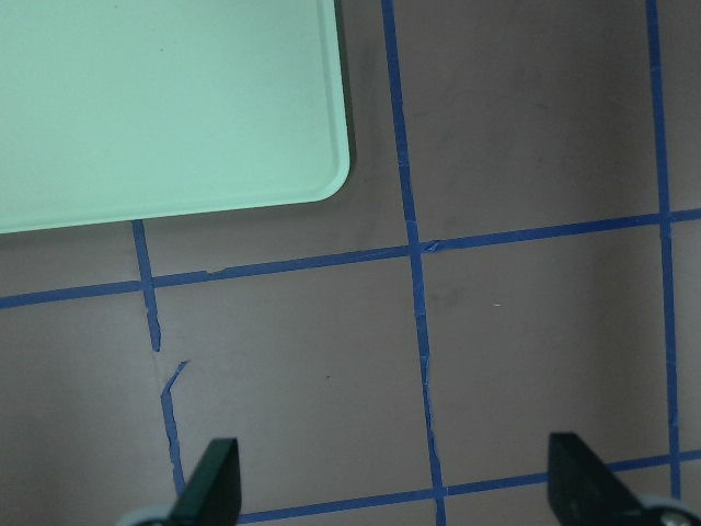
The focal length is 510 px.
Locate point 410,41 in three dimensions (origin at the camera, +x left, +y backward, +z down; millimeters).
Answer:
(-51, -444, -196)

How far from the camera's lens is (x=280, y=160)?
0.45 metres

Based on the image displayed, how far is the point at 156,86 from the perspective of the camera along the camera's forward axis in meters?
0.43

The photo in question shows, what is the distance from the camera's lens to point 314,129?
0.45 metres

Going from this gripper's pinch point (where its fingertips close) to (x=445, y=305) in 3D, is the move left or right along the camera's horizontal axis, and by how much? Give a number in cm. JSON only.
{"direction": "right", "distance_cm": 7.5}

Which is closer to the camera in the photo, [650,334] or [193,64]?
[193,64]

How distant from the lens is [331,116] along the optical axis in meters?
0.45

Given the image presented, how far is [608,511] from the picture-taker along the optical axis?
0.364 ft

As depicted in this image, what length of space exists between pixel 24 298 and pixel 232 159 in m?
0.23

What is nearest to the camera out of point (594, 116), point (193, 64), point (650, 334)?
point (193, 64)

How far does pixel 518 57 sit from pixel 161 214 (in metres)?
0.34

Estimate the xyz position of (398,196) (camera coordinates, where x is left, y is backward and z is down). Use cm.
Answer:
(-4.2, -46.2, -6.2)

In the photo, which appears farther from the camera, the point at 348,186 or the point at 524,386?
the point at 524,386

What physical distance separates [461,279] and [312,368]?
0.534 feet

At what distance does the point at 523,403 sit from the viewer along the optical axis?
0.50 metres

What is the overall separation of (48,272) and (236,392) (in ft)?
0.65

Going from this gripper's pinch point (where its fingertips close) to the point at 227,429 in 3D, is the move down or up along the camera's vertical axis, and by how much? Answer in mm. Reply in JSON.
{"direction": "down", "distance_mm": 98}

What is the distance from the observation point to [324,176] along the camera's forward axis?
0.45 meters

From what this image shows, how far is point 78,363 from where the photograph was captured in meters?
0.47

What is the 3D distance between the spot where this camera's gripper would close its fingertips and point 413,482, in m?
0.38

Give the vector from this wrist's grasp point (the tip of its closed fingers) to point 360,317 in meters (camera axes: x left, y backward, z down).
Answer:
(0.004, -0.315, -0.009)

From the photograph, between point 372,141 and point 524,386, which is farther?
point 524,386

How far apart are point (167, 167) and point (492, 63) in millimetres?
301

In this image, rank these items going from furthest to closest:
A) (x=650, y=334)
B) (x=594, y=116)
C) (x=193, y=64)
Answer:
(x=650, y=334), (x=594, y=116), (x=193, y=64)

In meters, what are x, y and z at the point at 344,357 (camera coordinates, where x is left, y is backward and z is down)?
(0.007, -0.480, 0.088)

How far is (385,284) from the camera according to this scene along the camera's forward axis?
0.47 metres

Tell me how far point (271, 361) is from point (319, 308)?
0.221 ft
